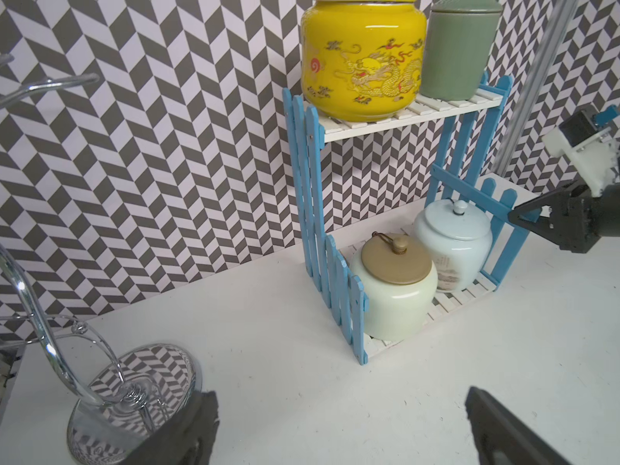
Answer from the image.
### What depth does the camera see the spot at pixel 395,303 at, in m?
0.330 m.

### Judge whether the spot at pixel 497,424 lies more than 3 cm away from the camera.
Yes.

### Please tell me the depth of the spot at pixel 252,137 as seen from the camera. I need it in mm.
444 mm.

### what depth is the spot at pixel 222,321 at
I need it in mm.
438 mm.

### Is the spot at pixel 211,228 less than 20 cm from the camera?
No.

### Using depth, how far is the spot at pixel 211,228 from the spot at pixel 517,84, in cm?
80.8 cm.

